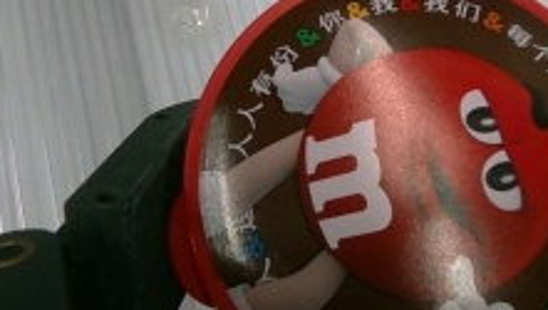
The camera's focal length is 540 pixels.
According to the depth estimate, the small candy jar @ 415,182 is 3.0 in from the camera.
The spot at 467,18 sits 3.1 in from the camera.
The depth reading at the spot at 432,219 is 3.0 in.
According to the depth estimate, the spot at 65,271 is 2.7 in from the camera.
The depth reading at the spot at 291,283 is 3.0 in.
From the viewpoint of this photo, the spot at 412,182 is 3.0 in away.
